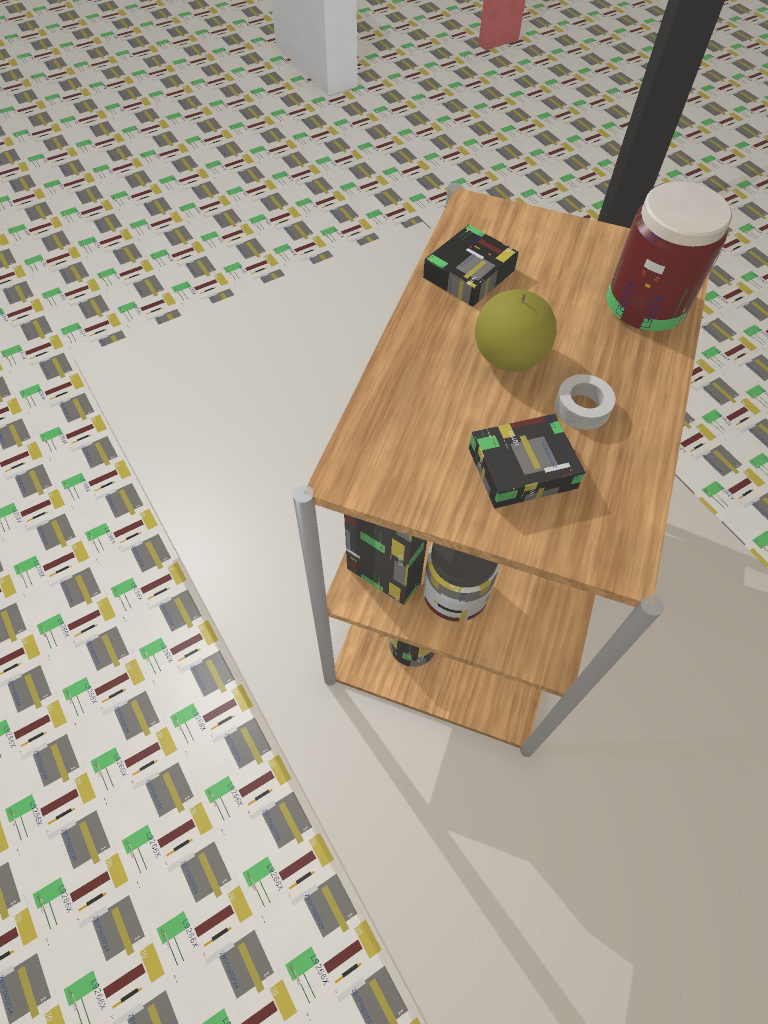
Query: What's the straight distance from pixel column 488, row 709 over to the box @ column 470, row 265, in centimeters? Use a full sentence.
Result: Measured point to point, pixel column 488, row 709 and the box @ column 470, row 265 are 64.4 centimetres apart.
Query: Looking at this photo, what's the depth of the jar @ column 457, row 583, in centimeters? Use a full sentence.
Result: The camera is separated from the jar @ column 457, row 583 by 76.4 centimetres.
Query: Range to pixel column 364, row 449, in centimeters? Use a full sentence.
Result: From the lens, pixel column 364, row 449 is about 65.7 centimetres away.
Query: Not the pixel distance, the real one: how far is the jar @ column 457, row 583 from pixel column 58, row 72, in centimeters? Use a full sentence.
Result: Going straight from the jar @ column 457, row 583 to pixel column 58, row 72 covers 361.5 centimetres.
Query: Taking depth into account, what's the distance between pixel column 406, row 646 and pixel column 318, row 1008, in centimeters? Use a full sentence.
Result: The straight-line distance between pixel column 406, row 646 and pixel column 318, row 1008 is 94.0 centimetres.
Query: What distance is the box @ column 470, row 265 from the camera at, in centimeters? Use a full sentence.
Result: The camera's distance to the box @ column 470, row 265 comes out to 75.3 centimetres.
Query: What's the camera depth reading for pixel column 406, row 646, in centimeters? Use a full sentence.
Result: From where the picture was taken, pixel column 406, row 646 is about 101.9 centimetres away.
Query: How much is the distance from pixel column 388, row 437 to pixel column 364, row 449, in centimeters? Use a full sentence.
Result: In the real scene, pixel column 388, row 437 and pixel column 364, row 449 are separated by 2.7 centimetres, point to point.
